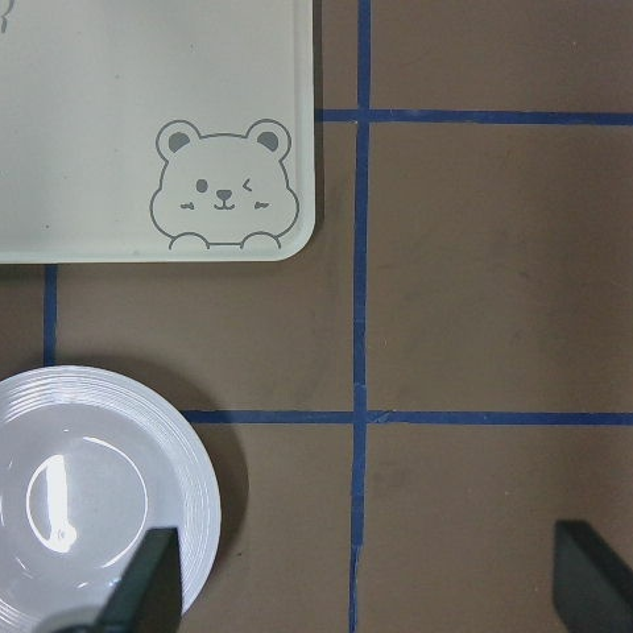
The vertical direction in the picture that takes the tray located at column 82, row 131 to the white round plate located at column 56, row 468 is down.
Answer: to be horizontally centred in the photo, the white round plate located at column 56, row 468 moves right.
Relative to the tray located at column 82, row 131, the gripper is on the right.
